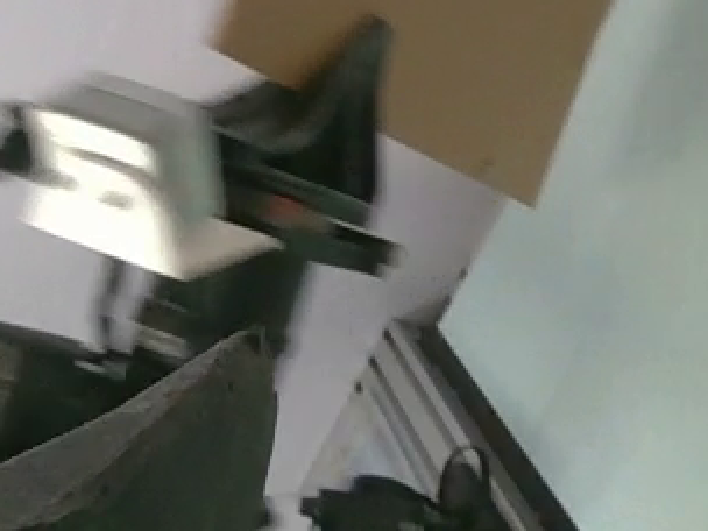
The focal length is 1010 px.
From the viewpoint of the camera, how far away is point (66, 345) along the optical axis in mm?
367

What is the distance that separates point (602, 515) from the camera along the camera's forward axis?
0.62 m

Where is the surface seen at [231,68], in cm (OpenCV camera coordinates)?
(-9.2, -15.6, 81.5)

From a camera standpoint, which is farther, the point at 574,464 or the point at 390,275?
the point at 390,275

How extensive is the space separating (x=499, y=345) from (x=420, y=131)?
0.34 m

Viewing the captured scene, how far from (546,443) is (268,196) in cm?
42.2

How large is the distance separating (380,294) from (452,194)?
0.12 metres

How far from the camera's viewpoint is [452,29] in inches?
18.67

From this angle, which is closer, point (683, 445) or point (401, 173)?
point (683, 445)

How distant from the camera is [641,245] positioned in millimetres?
665

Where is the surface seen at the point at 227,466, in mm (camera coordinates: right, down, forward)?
(-15, 24, 126)

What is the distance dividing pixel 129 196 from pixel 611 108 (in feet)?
1.77

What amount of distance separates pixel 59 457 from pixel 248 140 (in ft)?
0.80

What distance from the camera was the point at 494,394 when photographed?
2.521ft

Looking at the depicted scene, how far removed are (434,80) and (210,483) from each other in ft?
1.24

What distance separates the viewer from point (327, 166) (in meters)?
0.39

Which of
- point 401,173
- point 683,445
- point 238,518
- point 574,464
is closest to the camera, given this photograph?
point 238,518

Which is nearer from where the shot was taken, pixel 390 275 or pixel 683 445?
pixel 683 445

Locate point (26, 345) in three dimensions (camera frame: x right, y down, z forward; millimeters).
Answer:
(-107, 27, 358)

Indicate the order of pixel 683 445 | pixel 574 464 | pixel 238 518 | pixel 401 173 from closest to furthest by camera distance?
pixel 238 518 < pixel 683 445 < pixel 574 464 < pixel 401 173

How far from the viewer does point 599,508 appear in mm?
625

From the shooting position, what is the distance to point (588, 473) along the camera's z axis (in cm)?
64.5

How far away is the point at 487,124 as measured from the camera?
530 mm
